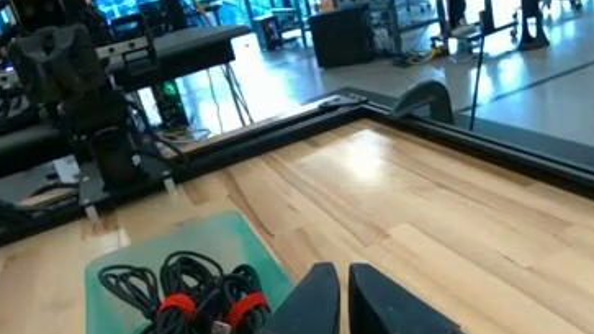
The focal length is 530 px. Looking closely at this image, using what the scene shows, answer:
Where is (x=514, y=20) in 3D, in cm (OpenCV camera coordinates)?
(175.9, -118.0, 429.4)

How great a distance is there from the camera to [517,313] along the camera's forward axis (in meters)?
0.336

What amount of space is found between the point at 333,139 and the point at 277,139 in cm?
8.4

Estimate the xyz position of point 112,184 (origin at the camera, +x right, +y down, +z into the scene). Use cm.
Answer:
(-24.8, 2.4, 70.7)

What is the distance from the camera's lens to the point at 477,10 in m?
4.460

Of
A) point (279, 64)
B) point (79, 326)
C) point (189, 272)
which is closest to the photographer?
point (189, 272)

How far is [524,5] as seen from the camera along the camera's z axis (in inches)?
163.95

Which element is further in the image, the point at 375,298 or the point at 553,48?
the point at 553,48

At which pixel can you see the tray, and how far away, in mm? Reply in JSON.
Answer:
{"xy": [159, 252], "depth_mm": 418}

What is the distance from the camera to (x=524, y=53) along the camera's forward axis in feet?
13.278

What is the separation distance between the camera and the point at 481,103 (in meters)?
3.207

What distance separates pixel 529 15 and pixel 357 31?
1400 mm

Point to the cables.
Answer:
(187, 315)

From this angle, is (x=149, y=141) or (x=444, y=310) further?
(x=149, y=141)

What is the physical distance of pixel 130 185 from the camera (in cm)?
70.2

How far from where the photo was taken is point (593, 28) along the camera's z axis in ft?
13.827

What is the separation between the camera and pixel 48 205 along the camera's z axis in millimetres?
716

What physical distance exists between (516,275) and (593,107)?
2.803 meters

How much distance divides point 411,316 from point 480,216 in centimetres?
40.9
